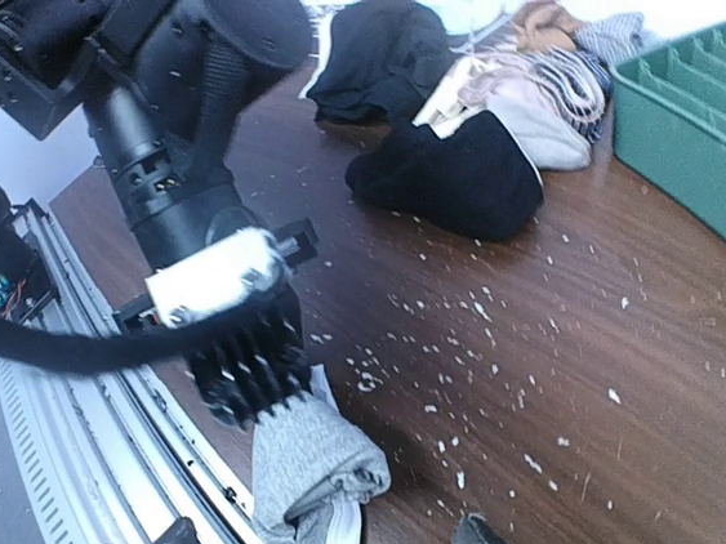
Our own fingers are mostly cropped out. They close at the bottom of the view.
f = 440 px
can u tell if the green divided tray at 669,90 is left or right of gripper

Relative to the end effector, the green divided tray at 669,90 falls on the right.

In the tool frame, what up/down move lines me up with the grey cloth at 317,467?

The up/down move of the end effector in its own frame that lines it up with the grey cloth at 317,467 is 0.044 meters down.

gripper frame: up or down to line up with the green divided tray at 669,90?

In the tool frame, pointing straight at the green divided tray at 669,90 requires the gripper to move up.

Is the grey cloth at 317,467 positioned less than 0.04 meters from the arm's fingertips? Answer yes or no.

no

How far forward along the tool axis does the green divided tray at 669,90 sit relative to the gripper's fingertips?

Along where the gripper points, the separation between its tips and the green divided tray at 669,90 is 0.237 meters.

